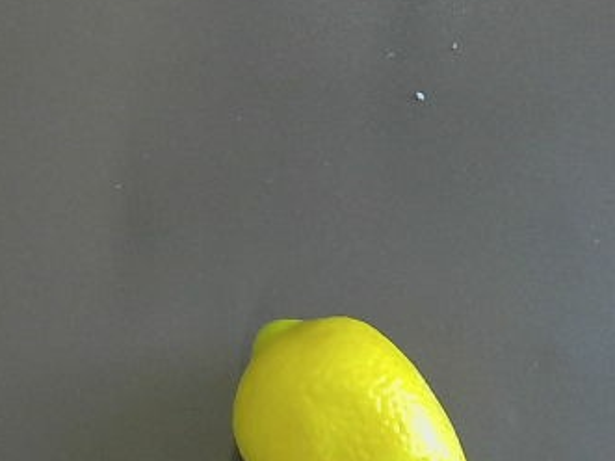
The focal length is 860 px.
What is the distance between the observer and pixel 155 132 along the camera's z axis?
1.062 ft

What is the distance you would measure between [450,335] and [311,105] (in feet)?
0.327

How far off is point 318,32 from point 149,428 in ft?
0.519

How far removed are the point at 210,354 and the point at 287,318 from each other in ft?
0.132

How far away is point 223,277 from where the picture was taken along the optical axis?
316 mm

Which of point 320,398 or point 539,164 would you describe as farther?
point 539,164

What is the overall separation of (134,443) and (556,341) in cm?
15.5

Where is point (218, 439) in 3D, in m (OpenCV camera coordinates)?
(-0.031, 0.074, 0.310)

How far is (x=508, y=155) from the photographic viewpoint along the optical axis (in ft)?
1.036

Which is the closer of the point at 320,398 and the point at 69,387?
the point at 320,398

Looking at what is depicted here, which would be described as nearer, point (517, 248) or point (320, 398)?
point (320, 398)

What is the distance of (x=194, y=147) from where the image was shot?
0.322 meters

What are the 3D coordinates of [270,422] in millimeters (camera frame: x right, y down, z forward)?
(-11, 56, 256)

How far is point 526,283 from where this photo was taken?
311 mm

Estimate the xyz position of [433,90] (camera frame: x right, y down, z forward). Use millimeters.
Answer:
(48, -53, 320)

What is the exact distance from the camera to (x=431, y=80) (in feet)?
1.051

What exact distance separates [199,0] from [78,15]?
1.83 inches

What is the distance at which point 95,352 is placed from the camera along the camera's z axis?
31.6 centimetres

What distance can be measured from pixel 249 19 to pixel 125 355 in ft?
0.438

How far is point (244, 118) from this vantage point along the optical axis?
1.058 feet

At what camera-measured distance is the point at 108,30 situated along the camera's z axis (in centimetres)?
32.9
